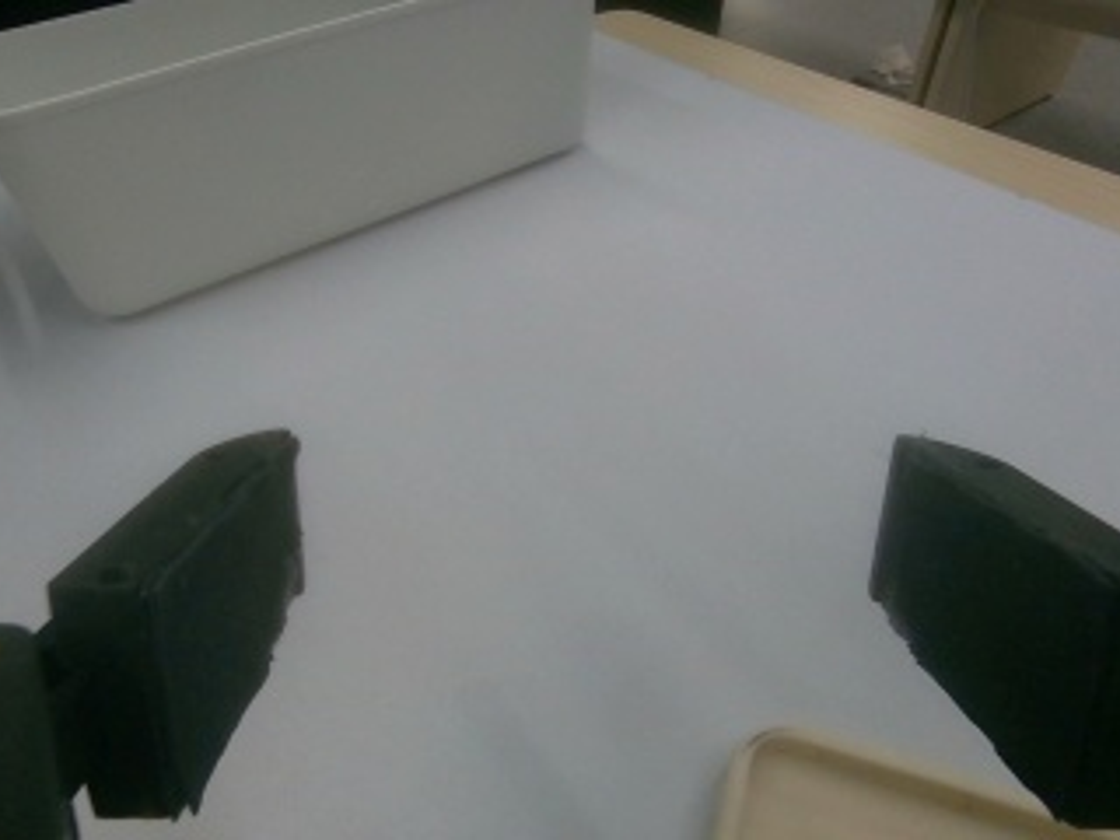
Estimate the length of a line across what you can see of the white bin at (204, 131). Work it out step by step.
Physical size ~ 25.6 cm
Edge pixels: (7, 186), (587, 54)
Apparent size = sqrt((587 - 7)**2 + (186 - 54)**2) = 595 px
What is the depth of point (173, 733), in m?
0.07
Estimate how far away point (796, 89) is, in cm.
50.5
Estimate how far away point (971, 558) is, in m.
0.08
